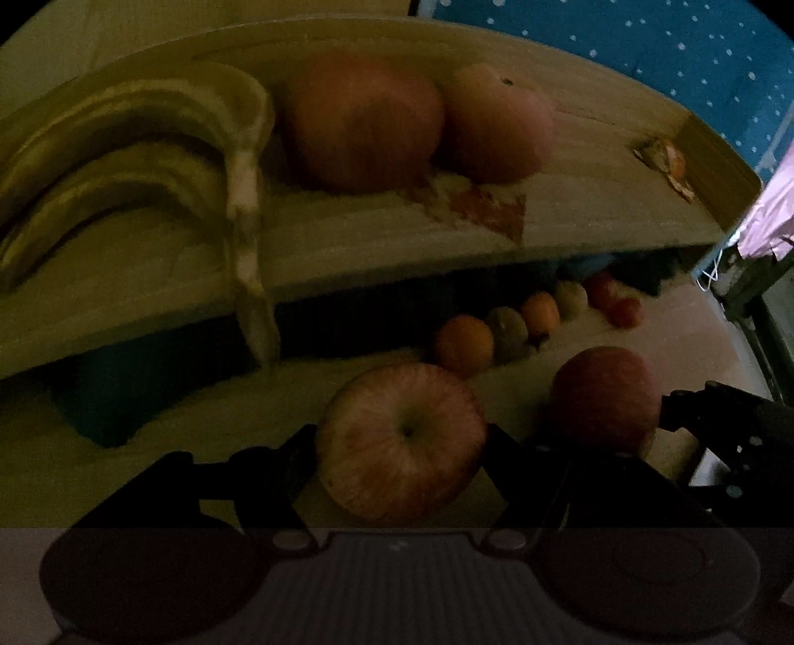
how far away is the paler apple at (x=499, y=124) from the reddish stain at (x=477, y=206)
Report lengths in millimetres. Number only.
42
how far away is the streaked apple at (x=402, y=439) from the darker apple at (x=365, y=119)
Report lengths in millimetres. Number only.
118
I want to know how far the paler apple at (x=499, y=124) is from the camera. Report lengths in millimetres. Number only.
139
What gripper opening do I need for the streaked apple at (x=402, y=439) in millimetres? Number only.
64
ok so the darker apple at (x=365, y=119) and the reddish stain, which one is further away from the camera in this shot
reddish stain
